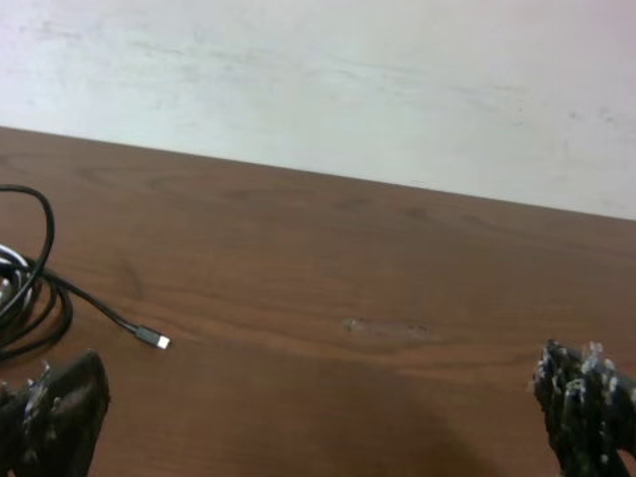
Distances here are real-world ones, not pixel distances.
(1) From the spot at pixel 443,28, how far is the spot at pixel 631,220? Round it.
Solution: ~15 inches
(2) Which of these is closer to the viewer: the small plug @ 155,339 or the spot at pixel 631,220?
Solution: the small plug @ 155,339
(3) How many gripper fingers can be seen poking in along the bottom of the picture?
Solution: Two
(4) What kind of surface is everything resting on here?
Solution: It is a brown surface with a wood-grain look, next to a pale whitish area.
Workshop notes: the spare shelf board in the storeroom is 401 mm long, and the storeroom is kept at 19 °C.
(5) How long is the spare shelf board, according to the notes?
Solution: 401 mm
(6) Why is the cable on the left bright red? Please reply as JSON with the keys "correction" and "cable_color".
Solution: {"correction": "The cable on the left isn't bright red", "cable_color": "mostly black"}
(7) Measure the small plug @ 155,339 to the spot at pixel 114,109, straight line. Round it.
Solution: ~16 inches
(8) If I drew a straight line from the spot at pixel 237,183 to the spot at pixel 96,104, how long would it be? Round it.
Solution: ~9 inches
